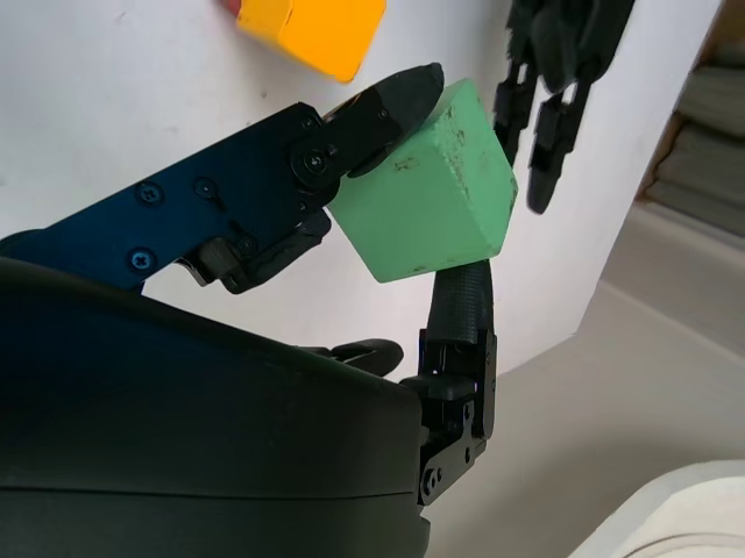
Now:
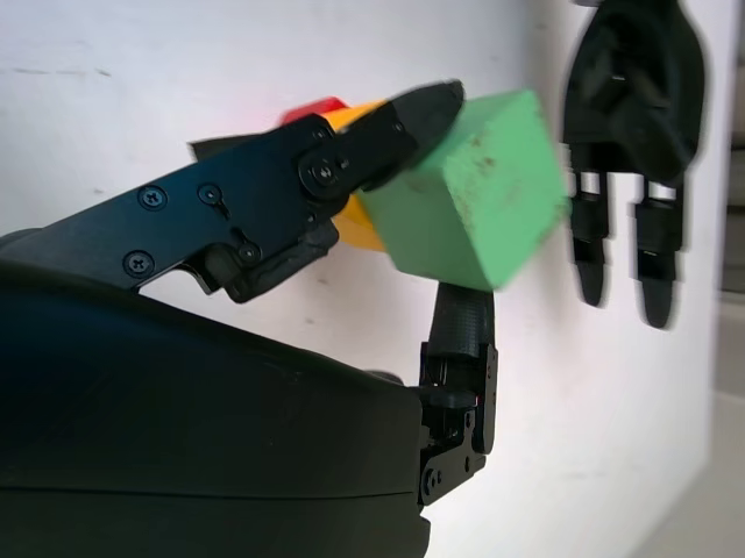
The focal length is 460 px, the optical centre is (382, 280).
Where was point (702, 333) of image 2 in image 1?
[606, 232]
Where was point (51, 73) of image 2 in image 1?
out of view
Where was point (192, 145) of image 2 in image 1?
out of view
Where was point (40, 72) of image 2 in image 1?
out of view
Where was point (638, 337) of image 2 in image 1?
[545, 220]
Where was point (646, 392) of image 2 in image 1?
[539, 267]
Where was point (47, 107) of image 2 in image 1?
out of view
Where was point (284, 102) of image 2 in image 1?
out of view
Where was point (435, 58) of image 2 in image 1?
out of view
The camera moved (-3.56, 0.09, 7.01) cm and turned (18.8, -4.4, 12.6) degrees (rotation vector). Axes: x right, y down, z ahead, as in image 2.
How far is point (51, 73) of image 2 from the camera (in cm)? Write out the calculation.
Match in image 1: out of view, so can't triangulate
Estimated depth: about 18.7 cm
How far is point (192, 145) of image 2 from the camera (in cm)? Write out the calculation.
Match in image 1: out of view, so can't triangulate
Estimated depth: about 22.3 cm
